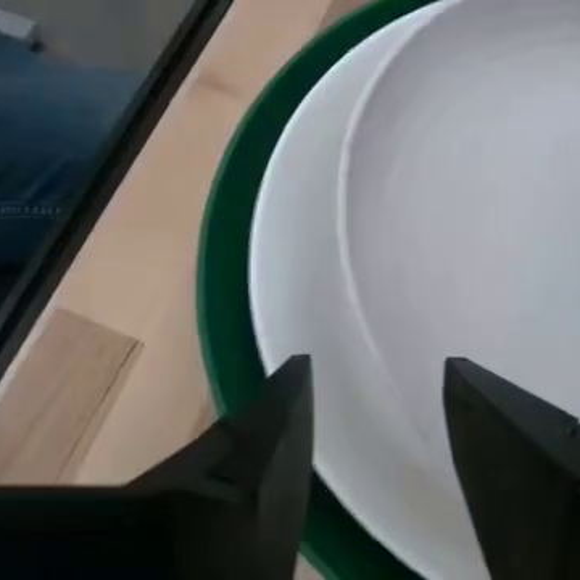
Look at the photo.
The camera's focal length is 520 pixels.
Relative to where the jaws point in the wrist view, the green plate seen at (347, 555) is 2.4 inches down.
The gripper's remaining advance to be level with the green plate seen at (347, 555) is 0.4 inches.
The left/right displacement of the green plate seen at (347, 555) relative to the tool tip is 0.3 inches left.
The white plate seen at (379, 477) sits 5.4 inches from the camera.
